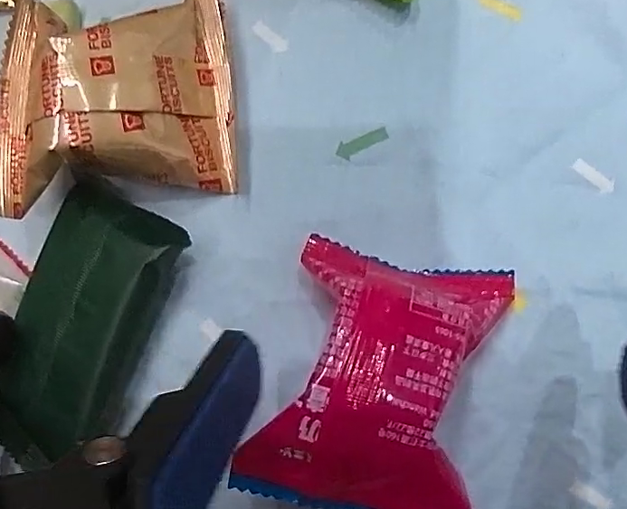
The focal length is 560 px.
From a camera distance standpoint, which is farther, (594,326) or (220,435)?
(594,326)

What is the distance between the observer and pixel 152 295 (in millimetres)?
152

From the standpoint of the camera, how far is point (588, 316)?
14.1 centimetres

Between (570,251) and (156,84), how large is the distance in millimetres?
126

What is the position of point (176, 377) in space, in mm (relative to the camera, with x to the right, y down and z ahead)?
(-40, 35, 155)

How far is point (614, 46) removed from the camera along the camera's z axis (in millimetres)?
154

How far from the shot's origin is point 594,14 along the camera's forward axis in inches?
6.17

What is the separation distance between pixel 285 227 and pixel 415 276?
0.040 meters

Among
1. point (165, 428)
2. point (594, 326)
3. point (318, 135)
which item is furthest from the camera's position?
point (318, 135)

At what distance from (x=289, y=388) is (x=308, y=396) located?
34 mm

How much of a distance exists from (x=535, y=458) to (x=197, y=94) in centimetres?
13.8

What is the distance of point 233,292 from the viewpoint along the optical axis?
0.516ft

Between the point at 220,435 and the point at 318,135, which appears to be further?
the point at 318,135

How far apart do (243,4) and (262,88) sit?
34 millimetres

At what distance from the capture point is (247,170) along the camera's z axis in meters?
0.163

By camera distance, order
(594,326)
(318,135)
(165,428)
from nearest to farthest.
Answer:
1. (165,428)
2. (594,326)
3. (318,135)

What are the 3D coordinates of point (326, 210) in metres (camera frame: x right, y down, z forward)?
(0.004, -0.012, 0.158)

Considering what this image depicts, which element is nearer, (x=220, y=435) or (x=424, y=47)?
(x=220, y=435)

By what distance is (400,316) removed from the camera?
0.124 meters

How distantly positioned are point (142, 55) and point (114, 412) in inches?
3.97

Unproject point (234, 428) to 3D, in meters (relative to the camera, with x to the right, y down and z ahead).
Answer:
(-0.017, 0.035, 0.108)

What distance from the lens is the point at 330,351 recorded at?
0.396ft

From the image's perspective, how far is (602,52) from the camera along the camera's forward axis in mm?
154
